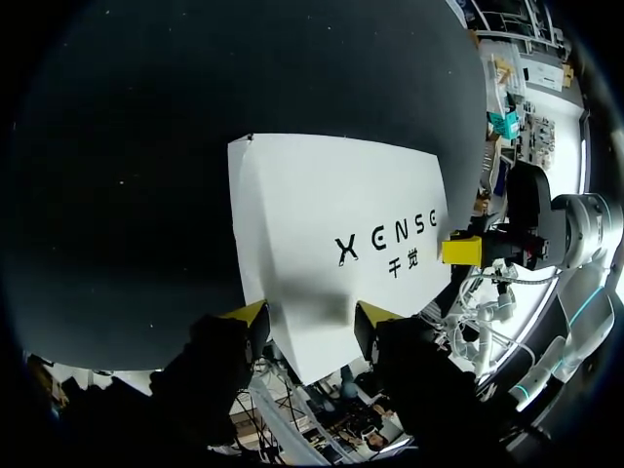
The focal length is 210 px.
[request] In terms of distance to the camera, which is greater: the surface at (469, 146) or the surface at (329, 56)?
[reply] The surface at (469, 146)
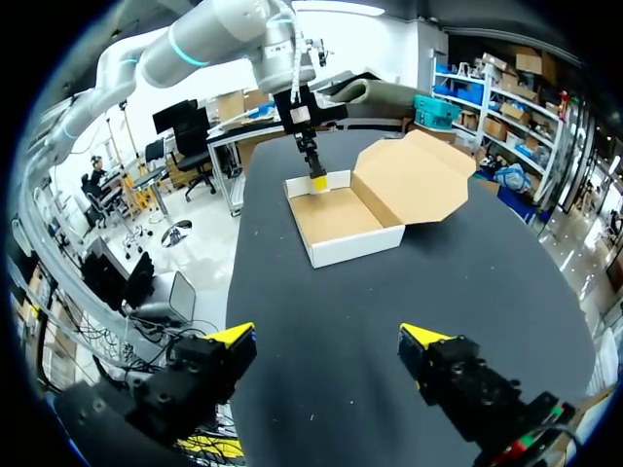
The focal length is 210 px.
[request] In terms of distance to the camera, which is greater: the surface at (288, 341) or the surface at (380, 190)?
[reply] The surface at (380, 190)
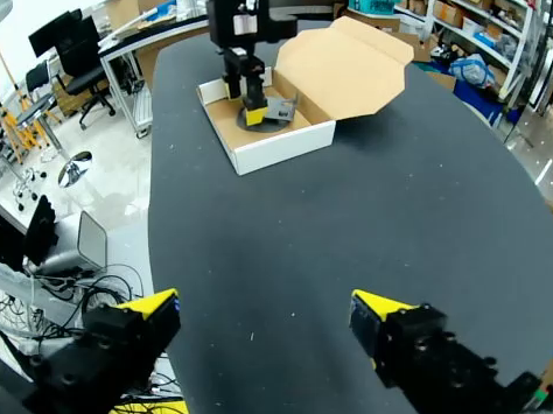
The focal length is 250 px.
[request] In terms of distance to the camera, which is greater: the surface at (198, 223) or the surface at (406, 27)?
[reply] The surface at (406, 27)
